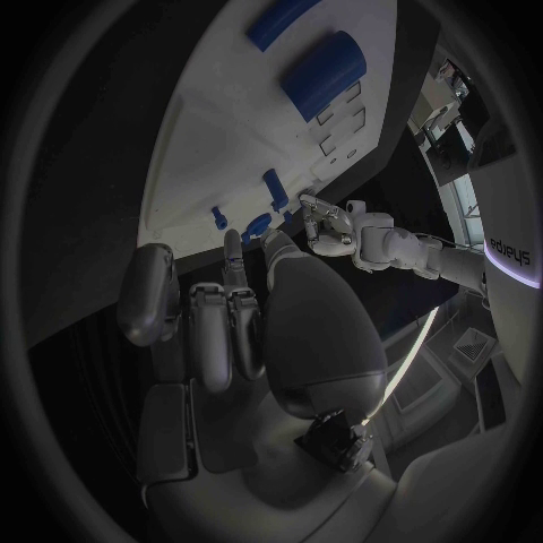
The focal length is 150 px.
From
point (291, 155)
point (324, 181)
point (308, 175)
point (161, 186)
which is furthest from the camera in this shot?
point (324, 181)

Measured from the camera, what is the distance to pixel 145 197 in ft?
0.336

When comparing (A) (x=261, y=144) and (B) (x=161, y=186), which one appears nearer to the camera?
(B) (x=161, y=186)

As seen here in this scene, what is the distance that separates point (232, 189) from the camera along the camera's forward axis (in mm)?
155

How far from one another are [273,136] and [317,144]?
0.086 m

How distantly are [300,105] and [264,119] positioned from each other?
0.043m

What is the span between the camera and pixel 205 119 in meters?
0.073

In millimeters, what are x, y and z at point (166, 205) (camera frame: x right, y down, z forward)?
(-87, -46, 111)

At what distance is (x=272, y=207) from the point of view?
0.977 feet

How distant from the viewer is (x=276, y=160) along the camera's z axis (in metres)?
0.150

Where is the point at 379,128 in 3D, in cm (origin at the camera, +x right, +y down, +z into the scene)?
(21.5, -21.8, 19.3)

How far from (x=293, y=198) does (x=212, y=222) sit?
7.25 inches

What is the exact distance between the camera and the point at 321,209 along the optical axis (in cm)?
29.1

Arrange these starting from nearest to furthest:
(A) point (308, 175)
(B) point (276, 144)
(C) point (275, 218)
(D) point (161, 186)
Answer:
1. (D) point (161, 186)
2. (B) point (276, 144)
3. (A) point (308, 175)
4. (C) point (275, 218)

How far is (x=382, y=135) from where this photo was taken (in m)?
0.229

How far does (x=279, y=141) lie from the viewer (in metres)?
0.144

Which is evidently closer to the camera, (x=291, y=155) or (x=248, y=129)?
(x=248, y=129)

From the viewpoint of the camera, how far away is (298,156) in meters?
0.186

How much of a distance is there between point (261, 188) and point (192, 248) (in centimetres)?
14.9

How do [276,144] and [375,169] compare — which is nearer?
[276,144]

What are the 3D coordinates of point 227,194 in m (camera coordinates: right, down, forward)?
(-0.043, -0.068, 0.157)

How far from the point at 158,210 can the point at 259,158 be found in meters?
0.102

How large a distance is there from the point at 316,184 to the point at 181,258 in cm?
31.1
